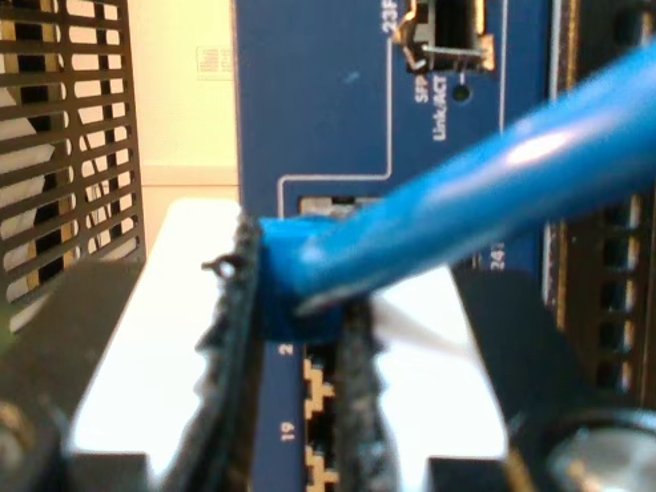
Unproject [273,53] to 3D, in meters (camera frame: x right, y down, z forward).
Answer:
(-0.008, -0.026, 0.111)

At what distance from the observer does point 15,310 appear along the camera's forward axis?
0.359 meters

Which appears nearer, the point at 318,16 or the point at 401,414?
the point at 401,414

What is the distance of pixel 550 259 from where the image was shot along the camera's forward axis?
4.28 inches

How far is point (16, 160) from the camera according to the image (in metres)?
0.356

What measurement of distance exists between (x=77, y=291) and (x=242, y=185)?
37mm

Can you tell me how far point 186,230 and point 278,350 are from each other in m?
0.030

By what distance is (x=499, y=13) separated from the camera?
10.7 centimetres

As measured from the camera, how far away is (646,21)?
0.317ft

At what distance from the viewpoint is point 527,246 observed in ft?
0.369

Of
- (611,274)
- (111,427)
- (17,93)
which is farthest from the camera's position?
(17,93)

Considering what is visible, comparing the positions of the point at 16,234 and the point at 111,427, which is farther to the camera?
the point at 16,234

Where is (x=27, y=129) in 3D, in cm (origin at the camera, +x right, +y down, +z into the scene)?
(-13.6, -5.3, 36.6)

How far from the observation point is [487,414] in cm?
6.8

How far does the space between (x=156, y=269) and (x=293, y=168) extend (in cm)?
3.2

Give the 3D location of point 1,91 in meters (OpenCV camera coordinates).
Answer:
(-0.138, -0.066, 0.343)

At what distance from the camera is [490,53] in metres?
0.108

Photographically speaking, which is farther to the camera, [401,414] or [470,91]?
[470,91]

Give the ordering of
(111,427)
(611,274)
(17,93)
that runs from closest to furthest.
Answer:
(111,427)
(611,274)
(17,93)

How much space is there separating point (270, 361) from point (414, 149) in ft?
0.126

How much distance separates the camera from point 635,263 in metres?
0.105

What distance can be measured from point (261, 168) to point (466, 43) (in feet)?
0.108

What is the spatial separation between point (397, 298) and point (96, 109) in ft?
1.305
